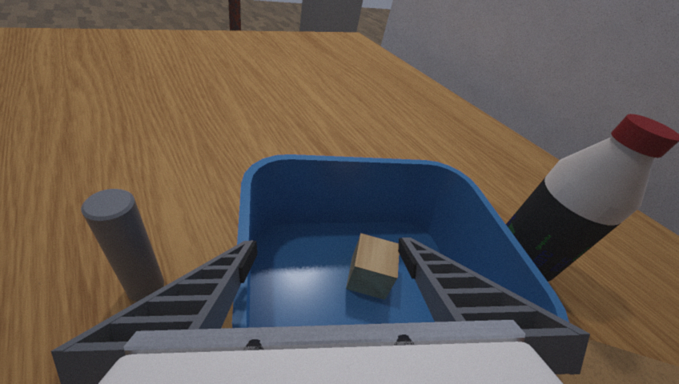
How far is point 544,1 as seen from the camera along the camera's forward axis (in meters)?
0.52

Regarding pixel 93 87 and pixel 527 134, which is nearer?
pixel 93 87

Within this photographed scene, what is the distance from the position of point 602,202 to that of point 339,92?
15.05 inches

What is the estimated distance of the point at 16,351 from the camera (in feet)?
0.57

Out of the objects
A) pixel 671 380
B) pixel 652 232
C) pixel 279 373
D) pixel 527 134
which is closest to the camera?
pixel 279 373

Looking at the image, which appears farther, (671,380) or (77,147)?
(77,147)

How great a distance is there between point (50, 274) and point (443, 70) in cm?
74.2

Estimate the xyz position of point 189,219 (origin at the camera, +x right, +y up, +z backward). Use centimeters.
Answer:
(-12.8, -2.4, -26.2)

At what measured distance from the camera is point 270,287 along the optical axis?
225 mm

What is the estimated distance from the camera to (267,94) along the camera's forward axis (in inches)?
17.67

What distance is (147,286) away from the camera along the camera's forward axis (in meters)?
0.20

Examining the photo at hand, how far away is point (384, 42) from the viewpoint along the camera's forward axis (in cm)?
83.6

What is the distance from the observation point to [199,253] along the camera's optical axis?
0.24 meters

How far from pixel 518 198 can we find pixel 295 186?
28.7 centimetres

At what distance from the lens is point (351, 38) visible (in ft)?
2.36

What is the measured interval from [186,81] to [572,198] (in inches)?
18.25

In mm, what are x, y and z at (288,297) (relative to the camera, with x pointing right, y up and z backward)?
(-37, -76, -222)
